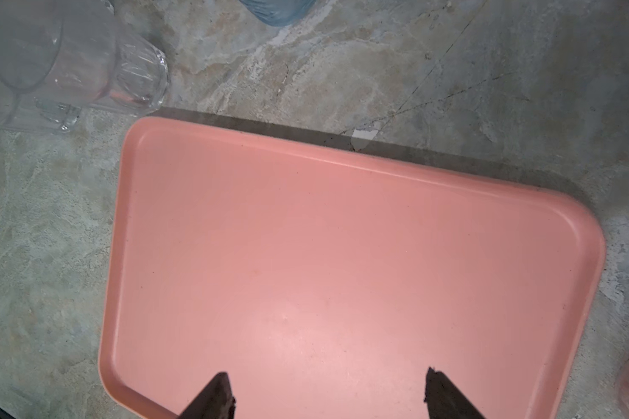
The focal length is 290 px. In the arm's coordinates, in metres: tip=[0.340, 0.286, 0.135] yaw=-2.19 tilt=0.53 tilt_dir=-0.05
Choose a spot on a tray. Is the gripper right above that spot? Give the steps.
Tray: pixel (314, 270)
Where the gripper would land: (373, 294)
Gap right in the image ≈ -0.048 m
Gap up in the image ≈ 0.015 m
Image right, in the arm's axes = (cos(yaw), sin(yaw)) = (cos(-2.19), sin(-2.19)) = (-0.580, -0.814)
Image up, in the arm's axes = (-sin(yaw), cos(yaw)) = (0.814, -0.580)
Move = gap right * image right + gap up * image up = -0.048 * (-0.580, -0.814) + 0.015 * (0.814, -0.580) = (0.040, 0.030) m
Target = tip + move = (0.340, 0.286) + (0.040, 0.030) = (0.380, 0.316) m
Distance to move = sqrt(0.040^2 + 0.030^2) = 0.050 m
Lined up (within 0.02 m)? 0.050 >= 0.02, so no
